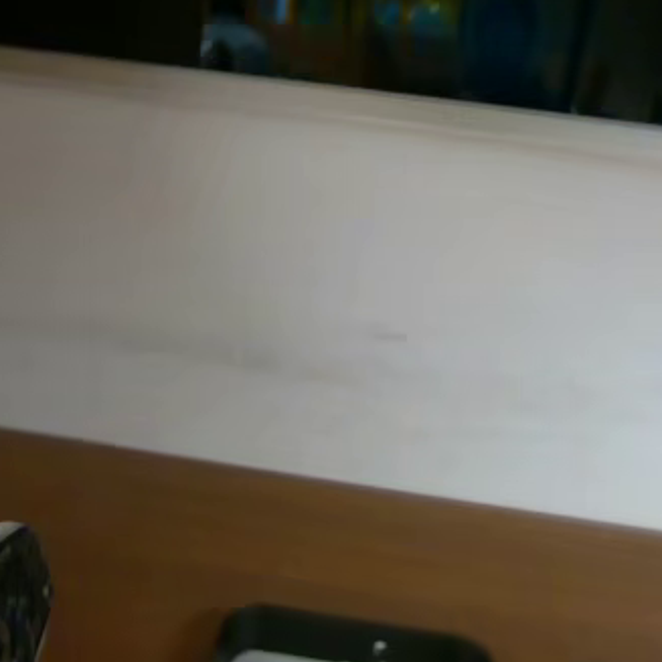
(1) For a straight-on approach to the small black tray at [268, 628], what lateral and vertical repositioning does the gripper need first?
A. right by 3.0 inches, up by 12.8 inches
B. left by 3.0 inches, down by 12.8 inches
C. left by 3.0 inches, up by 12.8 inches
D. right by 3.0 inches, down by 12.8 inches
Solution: B.
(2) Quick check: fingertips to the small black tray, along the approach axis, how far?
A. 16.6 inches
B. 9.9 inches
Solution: B.
